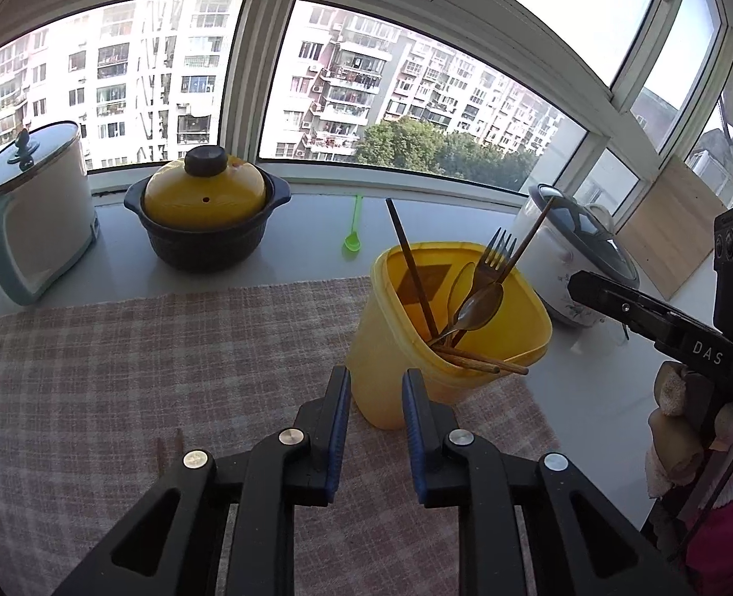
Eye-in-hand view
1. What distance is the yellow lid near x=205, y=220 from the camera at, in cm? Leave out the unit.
27
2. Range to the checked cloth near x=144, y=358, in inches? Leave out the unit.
9
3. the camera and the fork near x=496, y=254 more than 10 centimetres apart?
Yes
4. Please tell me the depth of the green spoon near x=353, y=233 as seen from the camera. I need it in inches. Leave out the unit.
18
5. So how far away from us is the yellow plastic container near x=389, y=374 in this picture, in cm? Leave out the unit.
22
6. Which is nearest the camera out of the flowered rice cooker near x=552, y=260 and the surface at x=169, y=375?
surface at x=169, y=375
